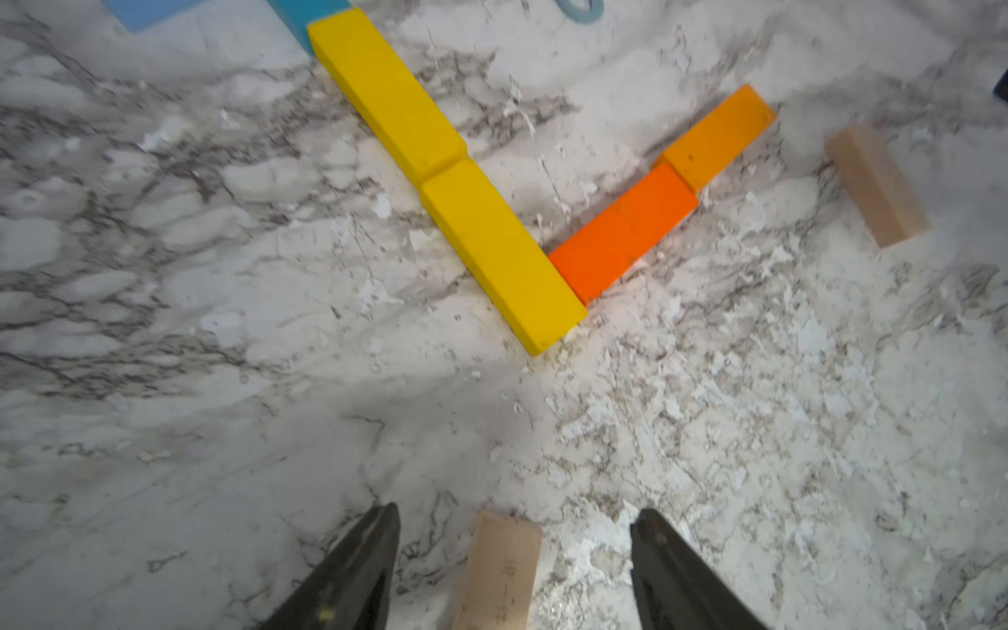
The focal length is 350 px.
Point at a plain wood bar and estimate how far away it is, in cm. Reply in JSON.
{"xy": [500, 572], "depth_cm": 13.6}
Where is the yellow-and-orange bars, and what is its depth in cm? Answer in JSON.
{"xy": [502, 256], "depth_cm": 15.9}
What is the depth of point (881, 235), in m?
0.225
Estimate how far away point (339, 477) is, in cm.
14.1
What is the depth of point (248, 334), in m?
0.147
